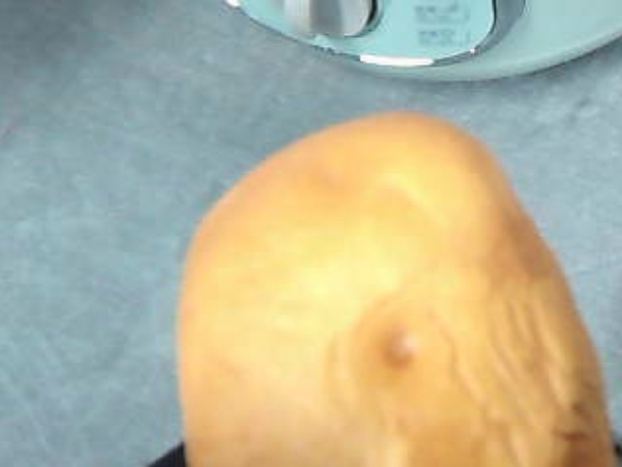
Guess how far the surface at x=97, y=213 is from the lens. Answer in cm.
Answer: 38.3 cm
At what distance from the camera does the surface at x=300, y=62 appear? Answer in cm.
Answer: 38.8 cm
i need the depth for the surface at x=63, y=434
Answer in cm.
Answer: 35.1 cm
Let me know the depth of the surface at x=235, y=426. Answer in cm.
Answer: 9.8 cm
